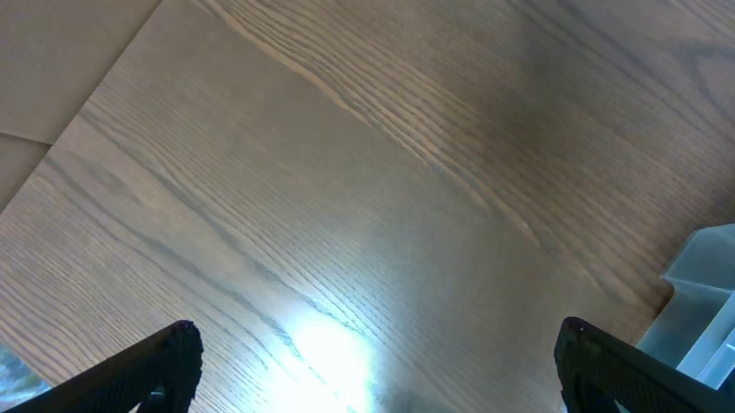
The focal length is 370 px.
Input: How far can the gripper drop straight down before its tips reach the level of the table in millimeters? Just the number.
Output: 299
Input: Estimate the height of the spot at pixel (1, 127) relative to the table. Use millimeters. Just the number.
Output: 48
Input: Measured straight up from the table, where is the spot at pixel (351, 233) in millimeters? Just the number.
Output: 0
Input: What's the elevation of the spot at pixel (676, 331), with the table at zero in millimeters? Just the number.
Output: 26
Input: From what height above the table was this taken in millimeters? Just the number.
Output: 397
